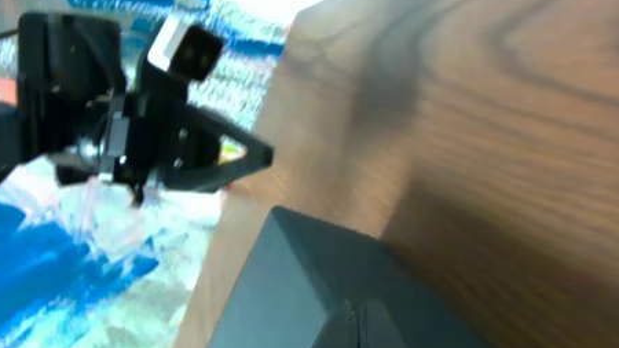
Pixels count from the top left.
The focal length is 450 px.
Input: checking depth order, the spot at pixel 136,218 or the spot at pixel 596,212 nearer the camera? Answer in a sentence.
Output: Of the spot at pixel 136,218 and the spot at pixel 596,212, the one in front from the camera's view is the spot at pixel 596,212.
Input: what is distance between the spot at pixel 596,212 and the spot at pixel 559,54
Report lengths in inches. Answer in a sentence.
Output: The segment joining the spot at pixel 596,212 and the spot at pixel 559,54 has a length of 3 inches.
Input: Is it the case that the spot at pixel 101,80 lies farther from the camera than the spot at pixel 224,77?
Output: No
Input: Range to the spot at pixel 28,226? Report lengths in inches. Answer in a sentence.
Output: The spot at pixel 28,226 lies at roughly 36 inches from the camera.
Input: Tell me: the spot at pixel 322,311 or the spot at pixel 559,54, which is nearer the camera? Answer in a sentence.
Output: Between the spot at pixel 322,311 and the spot at pixel 559,54, the one that comes first in depth is the spot at pixel 322,311.
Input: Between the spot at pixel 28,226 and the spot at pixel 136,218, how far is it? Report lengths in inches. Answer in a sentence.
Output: The spot at pixel 136,218 and the spot at pixel 28,226 sit about 8 inches from each other.
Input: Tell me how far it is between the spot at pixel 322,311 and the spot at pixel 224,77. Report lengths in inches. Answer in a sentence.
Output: The distance of the spot at pixel 322,311 from the spot at pixel 224,77 is about 33 inches.
